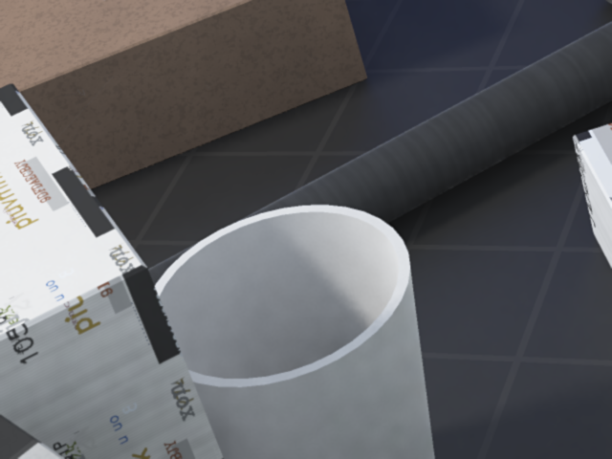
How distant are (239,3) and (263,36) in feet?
0.057

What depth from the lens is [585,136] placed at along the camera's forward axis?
598 mm

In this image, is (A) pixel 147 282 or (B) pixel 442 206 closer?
(A) pixel 147 282

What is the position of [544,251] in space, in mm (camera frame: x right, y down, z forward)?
(79, 7, 625)

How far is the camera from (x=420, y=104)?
714 mm

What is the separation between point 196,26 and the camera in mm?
703

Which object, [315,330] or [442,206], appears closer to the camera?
[315,330]

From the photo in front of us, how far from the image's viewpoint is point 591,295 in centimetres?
60.1

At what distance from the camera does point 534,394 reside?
57.2 centimetres

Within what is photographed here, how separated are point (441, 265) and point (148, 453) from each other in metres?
0.254

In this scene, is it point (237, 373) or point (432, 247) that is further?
point (432, 247)

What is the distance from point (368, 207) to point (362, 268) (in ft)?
0.382

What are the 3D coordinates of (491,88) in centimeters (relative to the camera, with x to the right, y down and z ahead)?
(6.5, -4.9, 66.3)

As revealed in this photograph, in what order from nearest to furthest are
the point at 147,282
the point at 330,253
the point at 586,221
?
the point at 147,282 → the point at 330,253 → the point at 586,221

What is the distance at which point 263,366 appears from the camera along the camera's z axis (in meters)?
0.548

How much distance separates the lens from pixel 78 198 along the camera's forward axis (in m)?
0.397

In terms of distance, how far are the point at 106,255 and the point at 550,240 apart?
27.9 centimetres

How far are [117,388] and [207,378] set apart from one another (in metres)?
0.099

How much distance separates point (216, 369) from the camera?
1.755ft

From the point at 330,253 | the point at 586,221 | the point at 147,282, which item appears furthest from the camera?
the point at 586,221

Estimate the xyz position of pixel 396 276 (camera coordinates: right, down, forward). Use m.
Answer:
(0.024, 0.013, 0.511)

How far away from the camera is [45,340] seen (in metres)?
0.370

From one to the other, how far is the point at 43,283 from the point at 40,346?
0.044 feet
